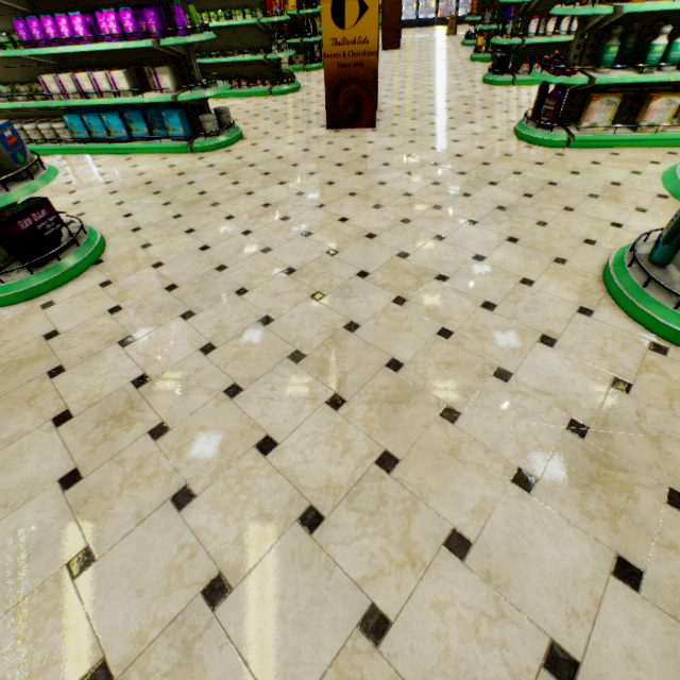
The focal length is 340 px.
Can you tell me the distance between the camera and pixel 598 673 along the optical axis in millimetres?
1125

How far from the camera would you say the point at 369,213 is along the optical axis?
3.55 m

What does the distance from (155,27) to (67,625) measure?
630cm

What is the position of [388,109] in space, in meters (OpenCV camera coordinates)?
(0.92, -4.40, 6.50)

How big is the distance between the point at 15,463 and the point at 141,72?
578cm

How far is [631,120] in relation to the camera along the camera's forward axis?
4.48 metres

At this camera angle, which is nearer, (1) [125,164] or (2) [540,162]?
(2) [540,162]

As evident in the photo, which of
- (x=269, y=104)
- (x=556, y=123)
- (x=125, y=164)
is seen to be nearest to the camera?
(x=556, y=123)

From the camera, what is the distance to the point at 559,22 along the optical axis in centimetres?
673

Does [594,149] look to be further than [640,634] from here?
Yes

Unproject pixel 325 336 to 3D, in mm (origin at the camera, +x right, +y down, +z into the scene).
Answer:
(-98, -25, 2312)

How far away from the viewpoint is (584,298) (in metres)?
2.42

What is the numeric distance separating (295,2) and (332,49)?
6649mm

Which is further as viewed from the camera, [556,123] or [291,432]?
[556,123]

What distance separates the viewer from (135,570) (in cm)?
142

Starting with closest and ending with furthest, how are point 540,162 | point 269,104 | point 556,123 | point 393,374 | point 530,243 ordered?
point 393,374, point 530,243, point 540,162, point 556,123, point 269,104

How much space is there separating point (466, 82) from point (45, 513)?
399 inches

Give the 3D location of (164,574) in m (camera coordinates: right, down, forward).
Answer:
(-0.72, 0.96, 1.40)

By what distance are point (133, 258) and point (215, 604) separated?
2980mm

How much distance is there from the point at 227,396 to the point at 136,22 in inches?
214

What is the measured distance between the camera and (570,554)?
136 cm

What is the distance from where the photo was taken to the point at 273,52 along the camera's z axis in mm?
7785

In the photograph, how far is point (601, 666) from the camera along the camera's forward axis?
1135 millimetres
